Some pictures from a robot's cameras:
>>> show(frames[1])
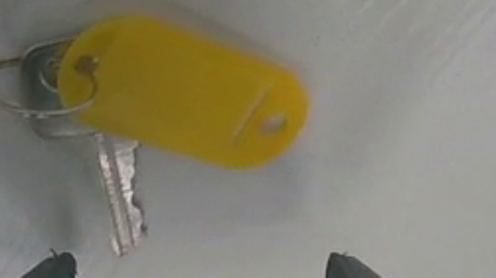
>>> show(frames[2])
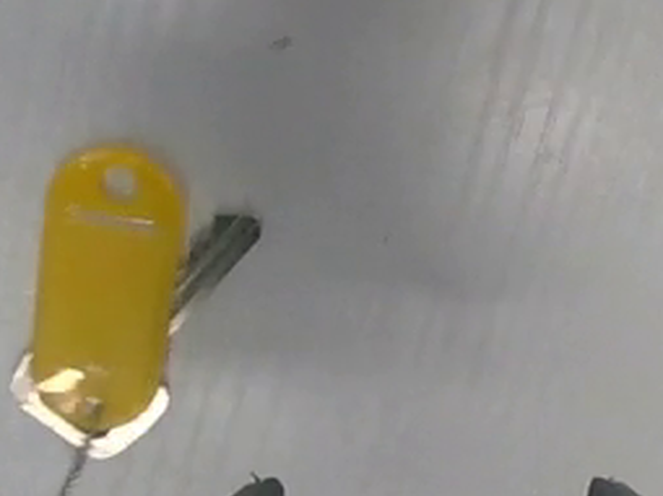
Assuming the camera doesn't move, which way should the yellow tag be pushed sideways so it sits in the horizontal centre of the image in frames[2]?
right
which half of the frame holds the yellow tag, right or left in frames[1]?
left
